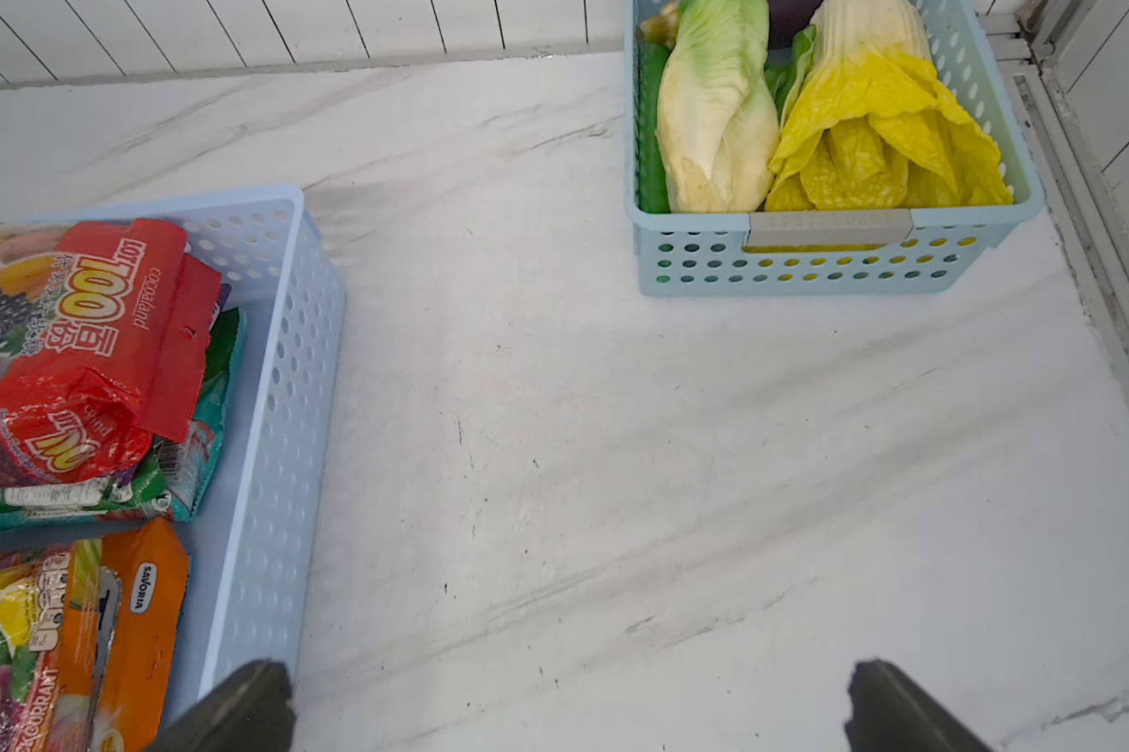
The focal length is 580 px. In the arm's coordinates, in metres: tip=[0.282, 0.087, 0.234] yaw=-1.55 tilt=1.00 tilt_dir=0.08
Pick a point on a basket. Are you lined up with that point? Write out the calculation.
Basket: at (863, 249)
Spot straight below the gripper: (610, 716)
Error right in the image ≈ 0.148 m
Error up in the image ≈ 0.211 m
Image right, in the arm's axes = (cos(yaw), sin(yaw)) = (cos(-1.55), sin(-1.55)) = (0.021, -1.000)
Image up, in the arm's axes = (-sin(yaw), cos(yaw)) = (1.000, 0.021)
Move = error right × image right + error up × image up = 0.148 × (0.021, -1.000) + 0.211 × (1.000, 0.021) = (0.214, -0.144) m
Goal = tip + move = (0.282, 0.087) + (0.214, -0.144) = (0.496, -0.057) m
Length of the move = √(0.214² + (-0.144)²) = 0.258 m
Lined up (within 0.02 m)? 0.258 ≥ 0.02, so no
